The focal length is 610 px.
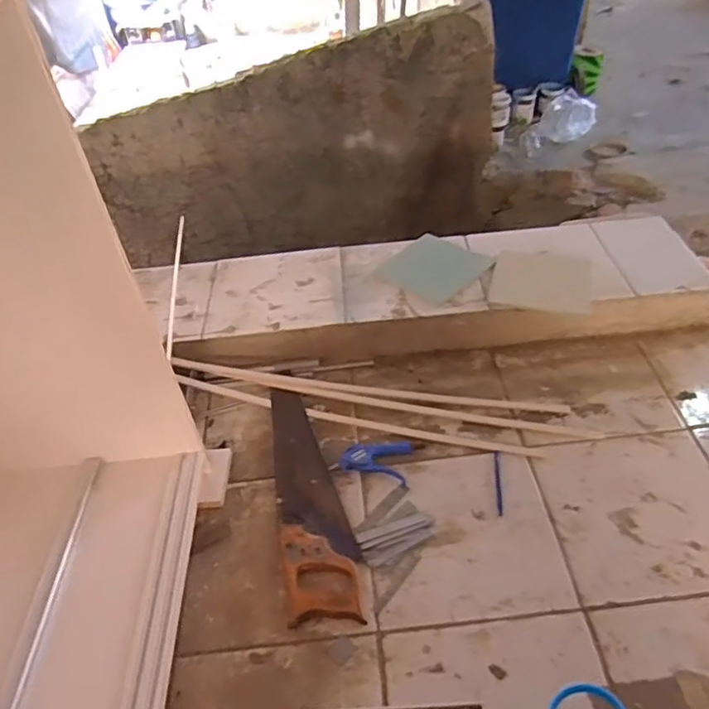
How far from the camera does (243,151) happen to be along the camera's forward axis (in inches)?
107.03

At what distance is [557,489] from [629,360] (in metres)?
0.365

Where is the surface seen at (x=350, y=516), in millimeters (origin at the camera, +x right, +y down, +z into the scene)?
(-6, 275, 1040)

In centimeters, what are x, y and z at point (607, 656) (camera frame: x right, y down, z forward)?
(35.4, 42.3, 85.8)

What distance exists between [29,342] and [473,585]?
0.780 meters

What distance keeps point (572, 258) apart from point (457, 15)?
53.82 inches

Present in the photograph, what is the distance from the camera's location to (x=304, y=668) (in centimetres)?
87.1

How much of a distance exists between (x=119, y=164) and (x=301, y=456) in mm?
2000

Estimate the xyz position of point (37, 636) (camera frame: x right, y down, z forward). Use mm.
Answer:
(-438, 390, 849)

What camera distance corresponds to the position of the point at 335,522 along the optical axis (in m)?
1.033

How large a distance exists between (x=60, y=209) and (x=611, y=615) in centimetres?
96.6

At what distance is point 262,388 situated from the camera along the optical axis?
4.168 ft

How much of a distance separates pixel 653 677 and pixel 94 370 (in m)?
0.935

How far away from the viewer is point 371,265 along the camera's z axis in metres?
1.394

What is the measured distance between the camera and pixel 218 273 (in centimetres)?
148.7

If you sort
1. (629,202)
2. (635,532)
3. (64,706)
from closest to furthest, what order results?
(64,706), (635,532), (629,202)

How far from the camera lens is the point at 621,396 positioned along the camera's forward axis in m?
1.209

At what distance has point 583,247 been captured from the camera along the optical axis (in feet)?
4.736

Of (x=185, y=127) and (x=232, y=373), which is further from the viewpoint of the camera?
(x=185, y=127)

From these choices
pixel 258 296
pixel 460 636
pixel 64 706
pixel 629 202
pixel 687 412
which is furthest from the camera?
pixel 629 202

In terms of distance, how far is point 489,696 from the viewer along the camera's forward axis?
0.828m

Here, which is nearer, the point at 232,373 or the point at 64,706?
the point at 64,706

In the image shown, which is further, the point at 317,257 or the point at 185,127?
the point at 185,127
